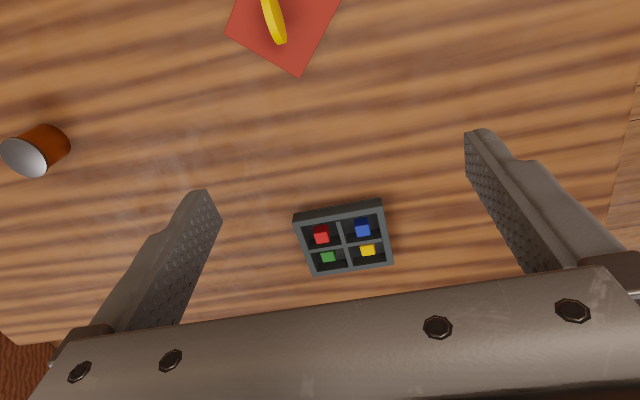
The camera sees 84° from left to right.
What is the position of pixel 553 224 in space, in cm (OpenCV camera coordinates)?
(5.8, 0.6, 8.7)

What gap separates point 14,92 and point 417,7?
565mm

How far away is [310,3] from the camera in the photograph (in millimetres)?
420

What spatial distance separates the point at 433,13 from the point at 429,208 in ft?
0.949

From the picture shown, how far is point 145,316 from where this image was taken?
0.107 meters

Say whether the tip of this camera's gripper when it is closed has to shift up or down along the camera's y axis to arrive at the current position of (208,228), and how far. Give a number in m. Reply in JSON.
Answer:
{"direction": "down", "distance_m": 0.021}

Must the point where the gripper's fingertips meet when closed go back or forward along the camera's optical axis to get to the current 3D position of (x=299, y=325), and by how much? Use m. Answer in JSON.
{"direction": "back", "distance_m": 0.087}

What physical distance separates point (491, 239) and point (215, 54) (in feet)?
1.730

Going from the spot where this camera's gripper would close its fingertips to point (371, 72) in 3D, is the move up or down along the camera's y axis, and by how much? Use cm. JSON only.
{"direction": "up", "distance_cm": 16.0}

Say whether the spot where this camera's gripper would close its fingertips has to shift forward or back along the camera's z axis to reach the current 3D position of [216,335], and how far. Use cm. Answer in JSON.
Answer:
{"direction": "back", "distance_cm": 8.4}

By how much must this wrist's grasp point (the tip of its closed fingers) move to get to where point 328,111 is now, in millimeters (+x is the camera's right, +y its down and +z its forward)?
(7, -117, 344)

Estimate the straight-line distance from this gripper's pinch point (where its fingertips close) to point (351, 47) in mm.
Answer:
351

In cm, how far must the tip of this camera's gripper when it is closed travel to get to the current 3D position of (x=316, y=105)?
36.2

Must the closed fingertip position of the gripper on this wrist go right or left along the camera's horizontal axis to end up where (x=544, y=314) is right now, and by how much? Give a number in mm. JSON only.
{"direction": "right", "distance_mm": 31}

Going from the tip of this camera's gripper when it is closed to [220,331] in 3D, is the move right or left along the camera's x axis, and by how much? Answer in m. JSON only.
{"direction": "left", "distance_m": 0.025}

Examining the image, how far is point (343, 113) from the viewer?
499 mm

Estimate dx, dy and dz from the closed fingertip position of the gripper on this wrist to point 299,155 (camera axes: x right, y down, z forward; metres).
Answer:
(-0.036, -0.060, 0.385)

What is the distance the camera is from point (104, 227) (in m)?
0.640

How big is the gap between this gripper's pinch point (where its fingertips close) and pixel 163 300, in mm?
80

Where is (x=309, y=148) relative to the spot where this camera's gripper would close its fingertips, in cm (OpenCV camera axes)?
(-2.1, -6.9, 37.8)
